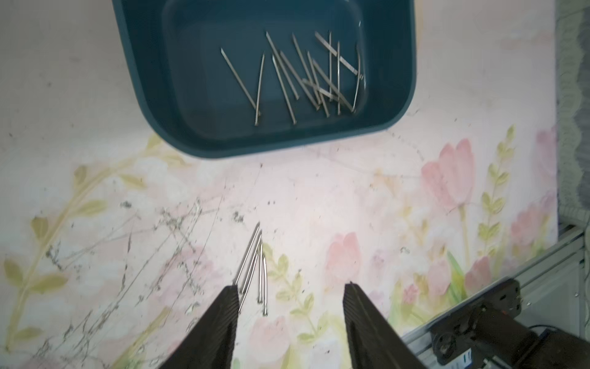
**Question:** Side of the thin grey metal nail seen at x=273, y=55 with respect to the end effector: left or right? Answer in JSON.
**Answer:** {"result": "left"}

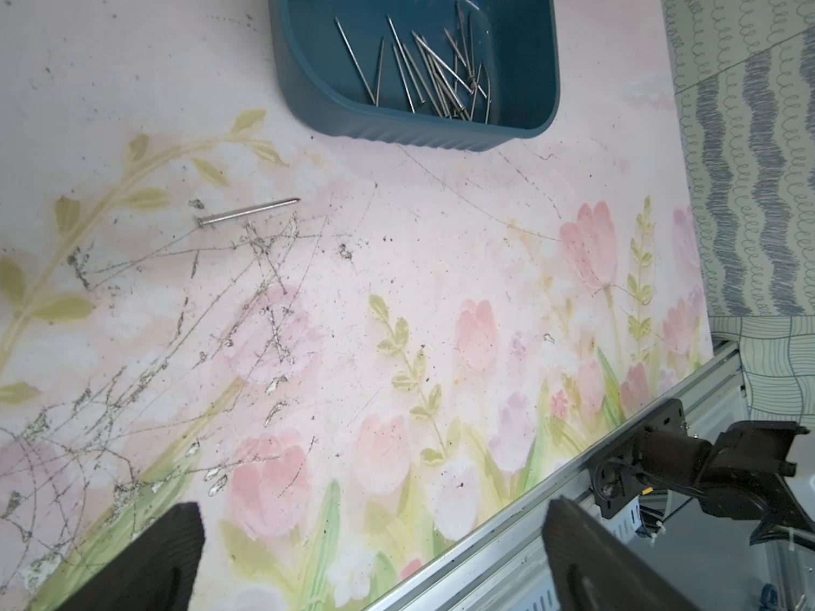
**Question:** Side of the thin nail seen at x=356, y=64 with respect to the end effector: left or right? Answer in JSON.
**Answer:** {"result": "left"}

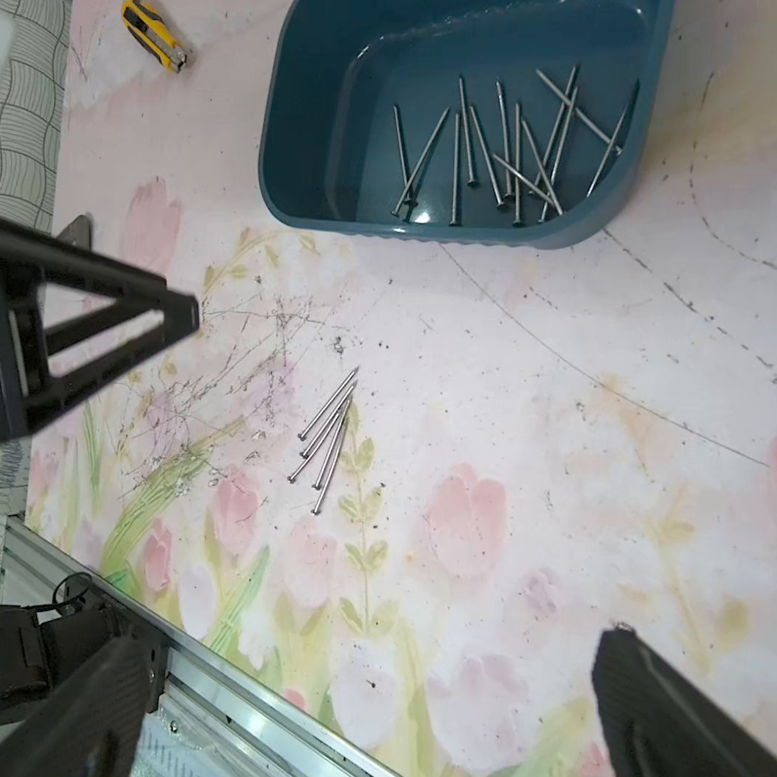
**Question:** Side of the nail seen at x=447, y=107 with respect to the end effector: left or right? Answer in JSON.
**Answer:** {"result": "right"}

